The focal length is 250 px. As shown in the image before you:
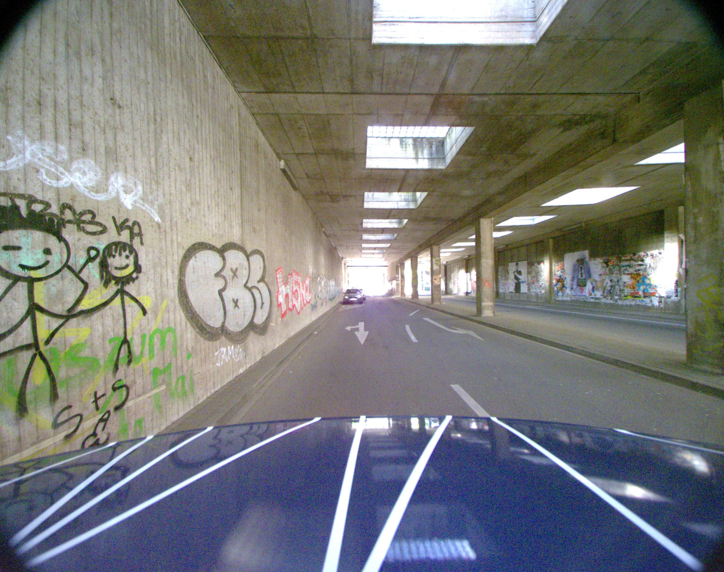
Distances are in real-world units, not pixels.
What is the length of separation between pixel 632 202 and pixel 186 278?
16038 millimetres

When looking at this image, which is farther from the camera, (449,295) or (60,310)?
(449,295)

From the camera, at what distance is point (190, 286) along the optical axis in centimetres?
318

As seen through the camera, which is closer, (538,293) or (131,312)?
(131,312)

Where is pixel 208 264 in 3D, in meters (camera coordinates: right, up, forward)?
(-2.19, 0.34, 3.58)

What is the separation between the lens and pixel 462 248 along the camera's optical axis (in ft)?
79.3

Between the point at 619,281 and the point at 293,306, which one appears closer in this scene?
the point at 293,306

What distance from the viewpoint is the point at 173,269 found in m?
2.90

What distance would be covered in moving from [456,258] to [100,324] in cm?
3578

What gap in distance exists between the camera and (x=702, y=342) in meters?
3.71

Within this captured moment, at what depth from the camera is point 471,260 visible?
30.9 meters

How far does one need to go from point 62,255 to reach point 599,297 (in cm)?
1979

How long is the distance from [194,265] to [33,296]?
5.36 feet

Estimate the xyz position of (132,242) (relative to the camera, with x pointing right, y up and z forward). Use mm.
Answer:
(-2166, 433, 2384)

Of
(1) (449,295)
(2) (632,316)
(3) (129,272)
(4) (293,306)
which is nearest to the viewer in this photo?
(3) (129,272)

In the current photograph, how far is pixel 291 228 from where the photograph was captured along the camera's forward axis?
8007 millimetres

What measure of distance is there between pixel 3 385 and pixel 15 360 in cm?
15

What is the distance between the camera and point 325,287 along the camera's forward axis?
1534 cm

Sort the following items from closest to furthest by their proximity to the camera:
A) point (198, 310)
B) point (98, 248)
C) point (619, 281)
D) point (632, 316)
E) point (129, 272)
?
point (98, 248) → point (129, 272) → point (198, 310) → point (632, 316) → point (619, 281)

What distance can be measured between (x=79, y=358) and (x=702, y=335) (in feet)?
24.0

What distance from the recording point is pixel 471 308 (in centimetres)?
1628

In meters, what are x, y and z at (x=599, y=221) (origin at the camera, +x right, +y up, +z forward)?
(12.96, 3.69, 13.98)

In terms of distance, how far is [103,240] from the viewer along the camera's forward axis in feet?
6.97
